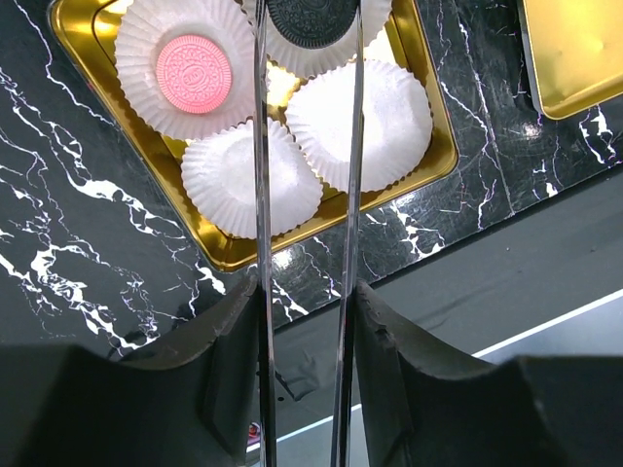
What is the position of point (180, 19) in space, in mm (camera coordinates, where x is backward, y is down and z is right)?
(-212, -123, -75)

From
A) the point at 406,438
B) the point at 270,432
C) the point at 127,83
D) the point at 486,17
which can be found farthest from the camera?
the point at 486,17

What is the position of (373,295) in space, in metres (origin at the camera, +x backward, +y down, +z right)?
(-0.123, 0.019, 0.020)

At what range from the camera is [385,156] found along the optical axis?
25.7cm

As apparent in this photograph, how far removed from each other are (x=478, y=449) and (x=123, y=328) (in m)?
0.342

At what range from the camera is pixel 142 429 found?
0.154ft

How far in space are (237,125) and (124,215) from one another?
119 mm

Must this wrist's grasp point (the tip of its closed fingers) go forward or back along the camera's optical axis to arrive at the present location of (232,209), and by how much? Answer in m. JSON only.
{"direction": "forward", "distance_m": 0.121}

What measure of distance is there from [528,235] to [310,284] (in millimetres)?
189

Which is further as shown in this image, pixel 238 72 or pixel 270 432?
pixel 238 72

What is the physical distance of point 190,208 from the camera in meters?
0.245

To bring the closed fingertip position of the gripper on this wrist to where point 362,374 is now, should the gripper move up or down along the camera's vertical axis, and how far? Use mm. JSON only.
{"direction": "down", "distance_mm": 19}

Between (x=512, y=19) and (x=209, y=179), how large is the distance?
226mm

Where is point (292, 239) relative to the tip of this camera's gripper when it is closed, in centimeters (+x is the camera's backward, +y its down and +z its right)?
(-10.3, -1.7, -1.2)

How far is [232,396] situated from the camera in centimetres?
8.3

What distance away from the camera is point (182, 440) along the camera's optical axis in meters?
0.059

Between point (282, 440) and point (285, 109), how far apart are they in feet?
1.123

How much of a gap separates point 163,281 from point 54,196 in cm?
9.9

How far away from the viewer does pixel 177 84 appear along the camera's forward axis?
0.231 metres

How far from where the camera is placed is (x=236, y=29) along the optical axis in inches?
8.32

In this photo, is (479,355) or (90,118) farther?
(479,355)

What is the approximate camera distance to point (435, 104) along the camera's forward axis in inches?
9.01

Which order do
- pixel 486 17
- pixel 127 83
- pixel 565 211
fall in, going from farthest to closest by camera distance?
pixel 565 211 → pixel 486 17 → pixel 127 83

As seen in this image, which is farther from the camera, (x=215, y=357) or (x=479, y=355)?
(x=479, y=355)

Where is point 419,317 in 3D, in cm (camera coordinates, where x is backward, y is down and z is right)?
(-34.6, 7.4, 9.7)

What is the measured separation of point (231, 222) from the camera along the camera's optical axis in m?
0.266

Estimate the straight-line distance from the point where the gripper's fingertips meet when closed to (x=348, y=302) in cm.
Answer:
1.9
